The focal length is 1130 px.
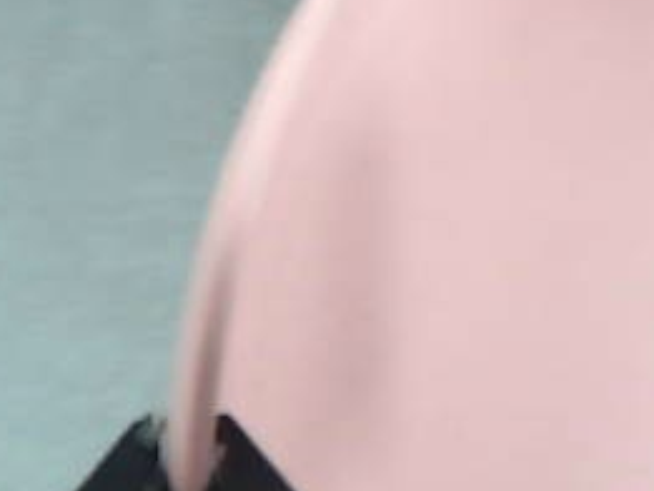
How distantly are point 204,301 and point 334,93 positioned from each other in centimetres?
3.1

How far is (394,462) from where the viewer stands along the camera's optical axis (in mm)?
142

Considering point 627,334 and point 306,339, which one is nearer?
point 306,339

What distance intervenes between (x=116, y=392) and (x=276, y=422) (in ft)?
0.926

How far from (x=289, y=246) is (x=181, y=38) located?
0.950ft

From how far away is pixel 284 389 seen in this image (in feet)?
0.424

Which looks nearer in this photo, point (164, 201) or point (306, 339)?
point (306, 339)

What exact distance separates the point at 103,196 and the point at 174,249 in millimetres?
33

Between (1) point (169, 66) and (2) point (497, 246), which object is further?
(1) point (169, 66)

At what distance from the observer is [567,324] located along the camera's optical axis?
16.1cm

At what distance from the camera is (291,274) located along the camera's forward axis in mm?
131

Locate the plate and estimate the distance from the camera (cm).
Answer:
(620, 279), 16.7 cm

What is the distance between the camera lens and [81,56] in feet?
1.352

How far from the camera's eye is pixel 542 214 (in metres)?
0.160

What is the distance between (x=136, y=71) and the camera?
40.9 centimetres

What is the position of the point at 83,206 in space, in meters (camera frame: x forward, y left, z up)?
(0.407, 0.088, 0.014)

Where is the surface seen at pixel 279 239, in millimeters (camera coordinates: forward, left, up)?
(130, 5, 1)

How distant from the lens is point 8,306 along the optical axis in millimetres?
408
